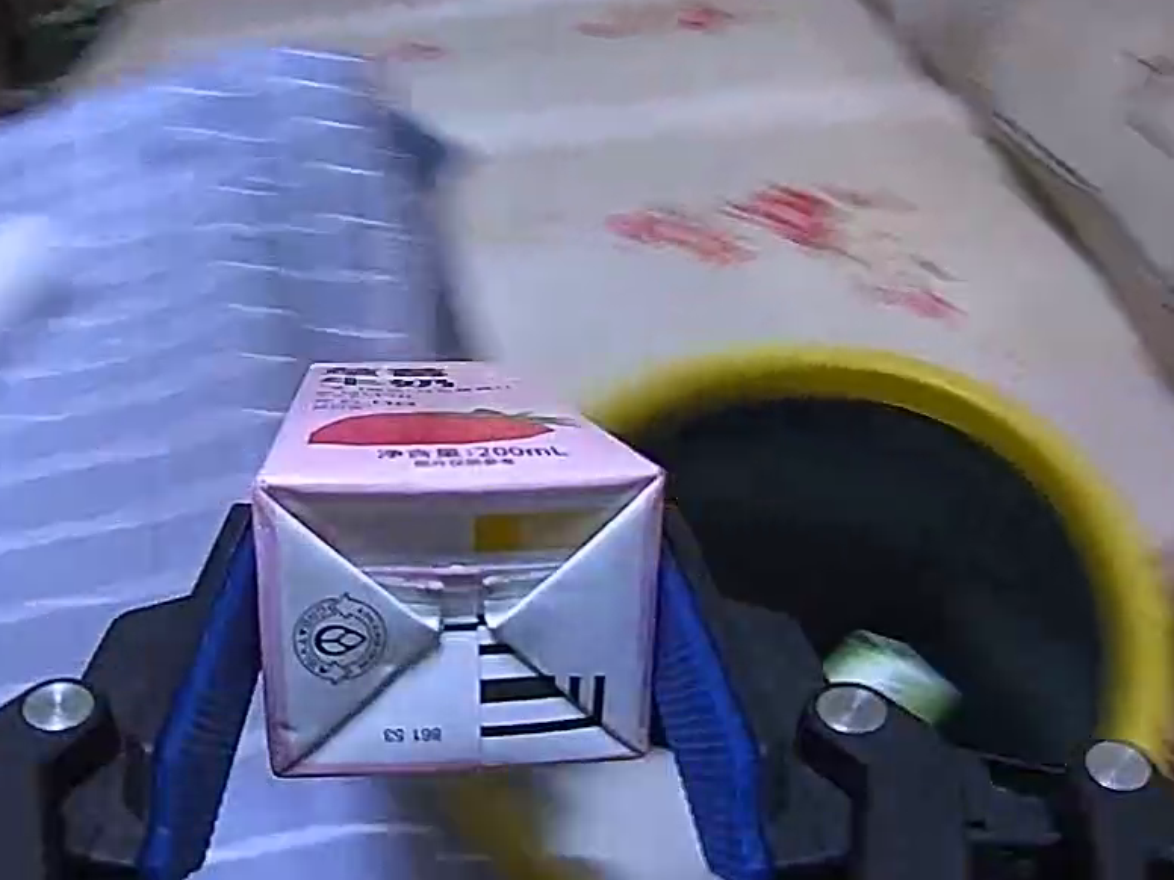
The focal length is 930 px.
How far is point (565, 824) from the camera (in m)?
0.296
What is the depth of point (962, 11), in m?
1.223
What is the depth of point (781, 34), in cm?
163.2
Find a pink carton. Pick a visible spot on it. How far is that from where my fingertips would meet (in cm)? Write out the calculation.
Where the fingertips would meet: pixel (458, 558), depth: about 12.9 cm
Pink carton: pixel (456, 543), depth: about 10.1 cm
Forward = object depth - fingertip depth = 10.1 - 12.9 = -2.8 cm
Right of the fingertips: about -0.1 cm
Down from the fingertips: about -1.0 cm
Total distance = sqrt(forward^2 + right^2 + down^2) = sqrt((-2.8)^2 + (-0.1)^2 + (-1.0)^2) = 3.0 cm
